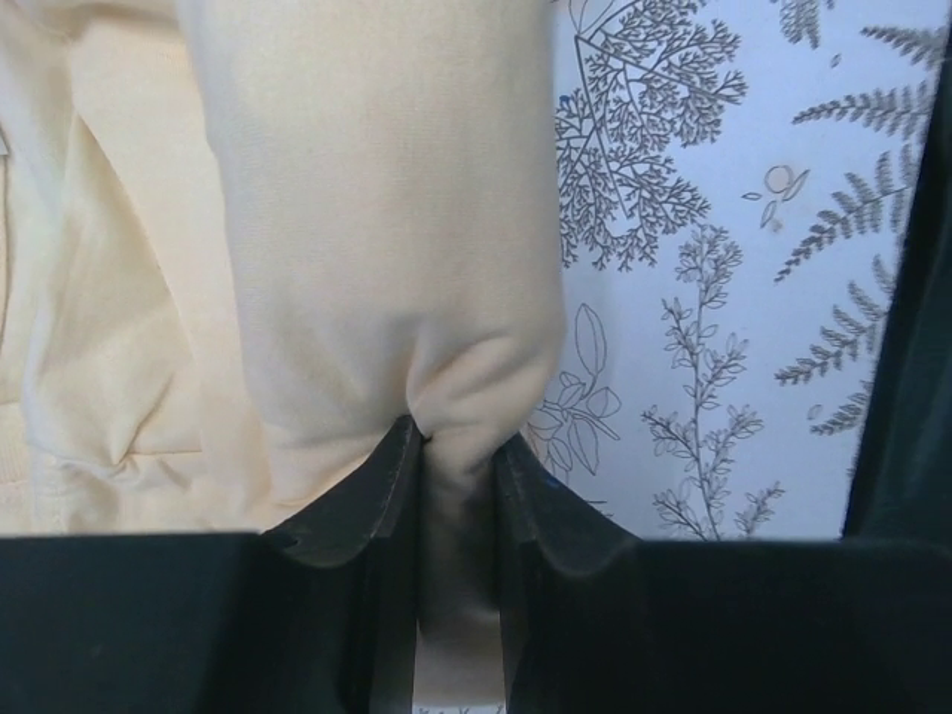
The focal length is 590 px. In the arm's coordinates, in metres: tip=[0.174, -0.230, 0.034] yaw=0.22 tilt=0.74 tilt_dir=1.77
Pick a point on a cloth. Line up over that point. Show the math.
Cloth: at (283, 207)
Going straight down, the gripper lands at: (458, 432)
Error right in the picture ~ -0.038 m
Error up in the picture ~ 0.055 m
Picture right, in the arm's axes = (cos(yaw), sin(yaw)) = (cos(0.22), sin(0.22)) = (0.976, 0.218)
Picture up, in the arm's axes = (-sin(yaw), cos(yaw)) = (-0.218, 0.976)
Move = error right * picture right + error up * picture up = -0.038 * (0.976, 0.218) + 0.055 * (-0.218, 0.976) = (-0.049, 0.045) m
Goal = tip + move = (0.174, -0.230) + (-0.049, 0.045) = (0.125, -0.185) m
Length of the move = sqrt((-0.049)**2 + 0.045**2) = 0.067 m
Lined up to begin with (within 0.02 m)? 0.067 >= 0.02, so no
